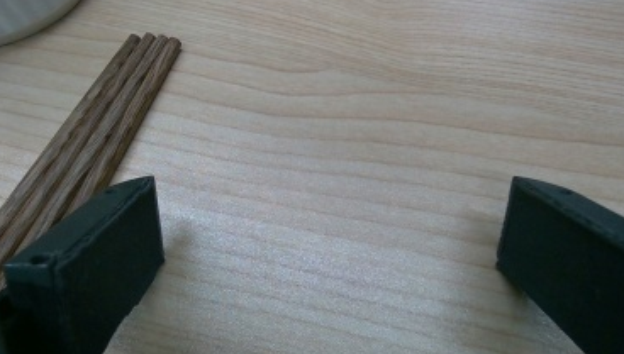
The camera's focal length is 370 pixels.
Query: Camera distance of the spot at pixel column 180, row 85? Reply in plain English.
Result: That's 122 millimeters.
Query: How far does the camera sit from the spot at pixel column 448, row 19? Reply in plain English.
Result: 140 millimeters, roughly.
Query: If I'm looking through this camera, how far away is the spot at pixel column 616, row 175? Reply in plain English.
Result: The spot at pixel column 616, row 175 sits about 113 millimeters away.
